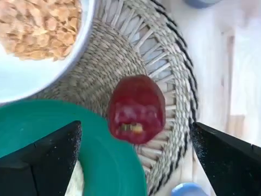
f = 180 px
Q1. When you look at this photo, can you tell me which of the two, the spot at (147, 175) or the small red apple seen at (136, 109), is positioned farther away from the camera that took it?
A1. Between the small red apple seen at (136, 109) and the spot at (147, 175), the one that lies farther from the camera is the spot at (147, 175).

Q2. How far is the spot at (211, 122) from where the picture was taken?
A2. The image puts the spot at (211, 122) at a depth of 0.266 m.

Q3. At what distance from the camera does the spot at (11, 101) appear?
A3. The image puts the spot at (11, 101) at a depth of 0.144 m.

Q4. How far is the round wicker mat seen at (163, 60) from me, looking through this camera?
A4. The round wicker mat seen at (163, 60) has a depth from the camera of 0.242 m.

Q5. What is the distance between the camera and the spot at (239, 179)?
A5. The spot at (239, 179) lies at roughly 0.072 m from the camera.

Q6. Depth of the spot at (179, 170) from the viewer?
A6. The spot at (179, 170) has a depth from the camera of 0.271 m.

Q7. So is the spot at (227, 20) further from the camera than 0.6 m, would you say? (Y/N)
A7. N

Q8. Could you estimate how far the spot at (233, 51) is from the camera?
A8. The estimated depth of the spot at (233, 51) from the camera is 0.253 m.

